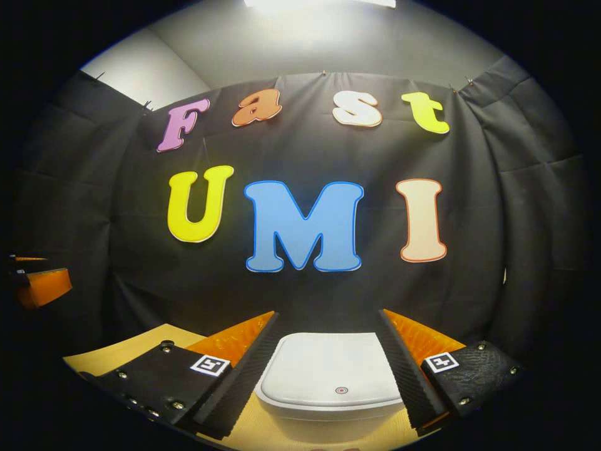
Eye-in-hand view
Depth of point column 419, row 103 from the viewer? Roughly is fine. I'd estimate 61 cm.
What depth does the camera see point column 475, row 304 at? Roughly is fine. Roughly 46 cm from the viewpoint.
Please compute the straight-line distance between point column 419, row 103 and point column 349, row 171. Roughly is fine. Roughly 56 cm.
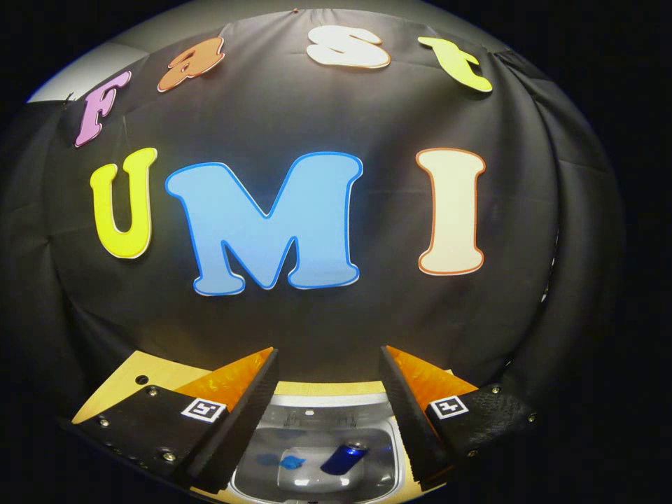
Depth of point column 451, row 185 from the viewer? Roughly is fine. I'd estimate 40 cm.
What depth does the camera see point column 318, row 359 at? Roughly is fine. Roughly 51 cm from the viewpoint.
Please compute the straight-line distance between point column 521, row 228 and point column 451, row 185. Roughly is fine. Roughly 25 cm.
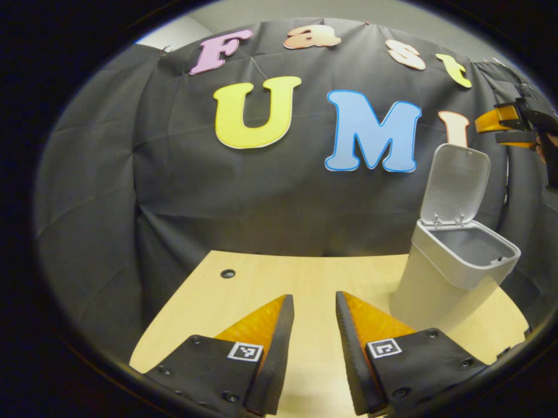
Depth of the bench at column 263, row 278 from the viewer? Roughly is fine. I'd estimate 61 cm.
What depth does the camera see point column 300, row 281 at? Roughly is fine. Roughly 59 cm from the viewpoint.
Please compute the straight-line distance between point column 300, row 281 and point column 195, row 131. Roughly is fine. Roughly 73 cm.
